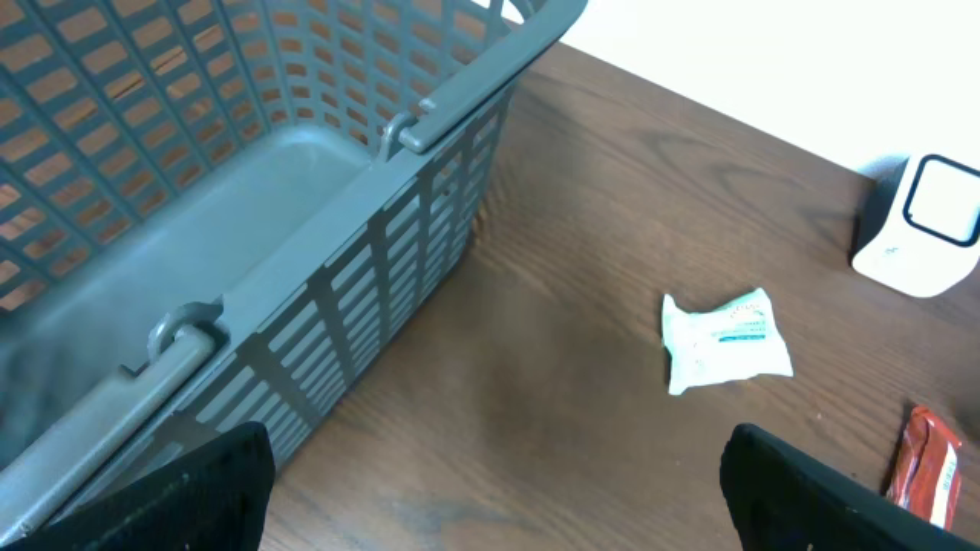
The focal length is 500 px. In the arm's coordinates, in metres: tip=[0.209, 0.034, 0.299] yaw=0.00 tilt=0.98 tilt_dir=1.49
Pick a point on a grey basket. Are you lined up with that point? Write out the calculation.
Grey basket: pixel (222, 262)
Where the gripper would land, going straight down: (436, 528)
Gap right in the image ≈ -0.199 m
Gap up in the image ≈ 0.202 m
Image right, in the arm's axes = (cos(yaw), sin(yaw)) = (cos(0.00), sin(0.00)) = (1.000, 0.000)
Image up, in the arm's axes = (-sin(yaw), cos(yaw)) = (0.000, 1.000)
Move = gap right × image right + gap up × image up = -0.199 × (1.000, 0.000) + 0.202 × (0.000, 1.000) = (-0.199, 0.202) m
New position = tip + move = (0.209, 0.034) + (-0.199, 0.202) = (0.010, 0.236) m
Distance to move = √((-0.199)² + 0.202²) = 0.284 m
Lined up (within 0.02 m)? 0.284 ≥ 0.02, so no
